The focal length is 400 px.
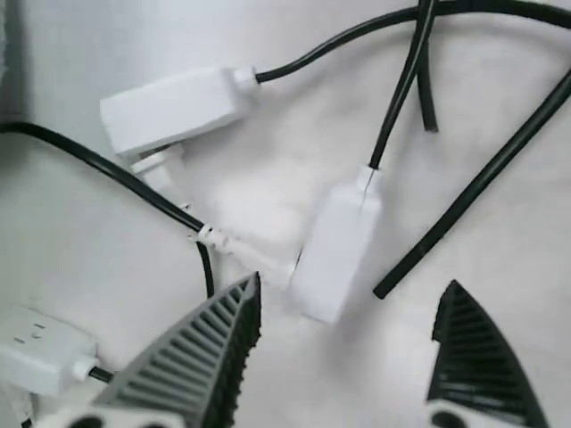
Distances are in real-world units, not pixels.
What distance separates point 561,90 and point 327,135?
6.8cm

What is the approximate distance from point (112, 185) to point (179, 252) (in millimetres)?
37

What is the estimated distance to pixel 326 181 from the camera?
5.41 inches

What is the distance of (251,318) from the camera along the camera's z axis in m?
0.115

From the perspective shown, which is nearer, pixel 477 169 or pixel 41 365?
pixel 477 169

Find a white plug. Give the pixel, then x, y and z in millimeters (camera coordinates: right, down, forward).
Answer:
(240, 247), at (-14, 14, 150)

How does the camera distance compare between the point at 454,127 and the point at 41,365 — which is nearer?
the point at 454,127

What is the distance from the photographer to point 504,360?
0.088 meters

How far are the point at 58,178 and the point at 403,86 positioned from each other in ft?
0.441

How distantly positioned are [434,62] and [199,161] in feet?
0.271

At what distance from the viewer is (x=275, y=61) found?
0.130m

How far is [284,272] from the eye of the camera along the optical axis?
5.95 inches

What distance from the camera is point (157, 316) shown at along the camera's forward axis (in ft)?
0.570

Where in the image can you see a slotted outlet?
[40, 343]

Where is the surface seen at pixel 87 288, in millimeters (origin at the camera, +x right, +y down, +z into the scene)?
(-83, 34, 176)

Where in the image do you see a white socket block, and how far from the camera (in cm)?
[334,249], 13.8 cm

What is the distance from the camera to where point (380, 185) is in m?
0.132

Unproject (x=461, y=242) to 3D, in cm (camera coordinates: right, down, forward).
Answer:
(6.1, 1.1, 13.6)

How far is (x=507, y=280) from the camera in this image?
0.137 m
